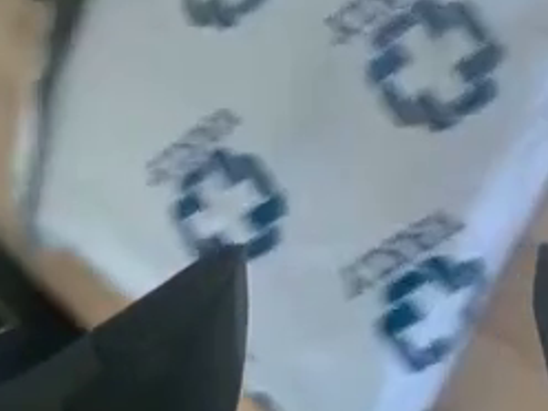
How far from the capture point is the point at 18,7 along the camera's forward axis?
9.92 inches

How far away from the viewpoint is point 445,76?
0.123m

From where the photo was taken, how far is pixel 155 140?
0.499 feet

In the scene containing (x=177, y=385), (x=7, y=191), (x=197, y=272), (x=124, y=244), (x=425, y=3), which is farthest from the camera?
(x=7, y=191)

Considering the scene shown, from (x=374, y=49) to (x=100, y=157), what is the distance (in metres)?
0.067

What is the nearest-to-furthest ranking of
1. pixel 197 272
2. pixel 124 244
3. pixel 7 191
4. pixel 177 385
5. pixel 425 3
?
pixel 177 385 → pixel 197 272 → pixel 425 3 → pixel 124 244 → pixel 7 191

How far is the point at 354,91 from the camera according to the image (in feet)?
0.428

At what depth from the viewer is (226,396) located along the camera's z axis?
91 millimetres

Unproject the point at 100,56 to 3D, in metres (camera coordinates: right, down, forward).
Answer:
(-0.038, -0.033, 0.160)

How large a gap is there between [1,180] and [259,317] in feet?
0.488

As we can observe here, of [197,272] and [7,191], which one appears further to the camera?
[7,191]

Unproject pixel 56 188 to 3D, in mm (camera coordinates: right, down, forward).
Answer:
(-50, -4, 168)

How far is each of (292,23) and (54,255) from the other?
135 mm

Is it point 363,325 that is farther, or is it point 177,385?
point 363,325

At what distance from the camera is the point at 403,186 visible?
0.128 m

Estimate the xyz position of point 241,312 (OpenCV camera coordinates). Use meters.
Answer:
(-0.004, 0.014, 0.097)

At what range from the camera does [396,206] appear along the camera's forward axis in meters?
0.129

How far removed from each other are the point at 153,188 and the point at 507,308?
81 mm

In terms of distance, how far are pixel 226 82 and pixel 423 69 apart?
0.041 m

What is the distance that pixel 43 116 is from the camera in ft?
0.556

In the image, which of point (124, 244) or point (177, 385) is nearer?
point (177, 385)

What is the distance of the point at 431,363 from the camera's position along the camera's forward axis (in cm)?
13.6

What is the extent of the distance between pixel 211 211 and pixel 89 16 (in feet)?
0.180
